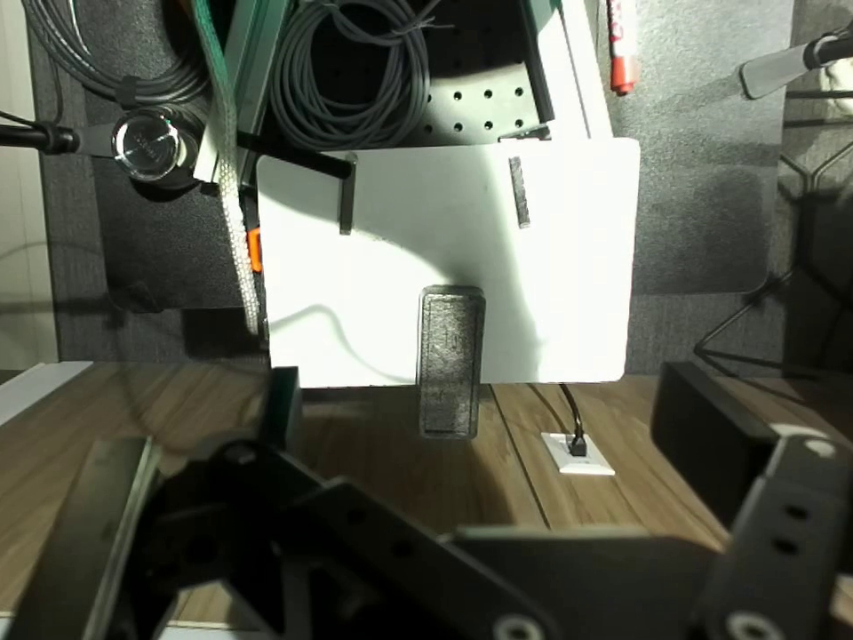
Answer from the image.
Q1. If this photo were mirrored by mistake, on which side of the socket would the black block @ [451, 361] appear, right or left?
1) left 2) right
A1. 2)

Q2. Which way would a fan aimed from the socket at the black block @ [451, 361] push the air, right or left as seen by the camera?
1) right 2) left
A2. 2)

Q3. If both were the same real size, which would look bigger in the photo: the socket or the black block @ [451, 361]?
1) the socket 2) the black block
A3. 2)

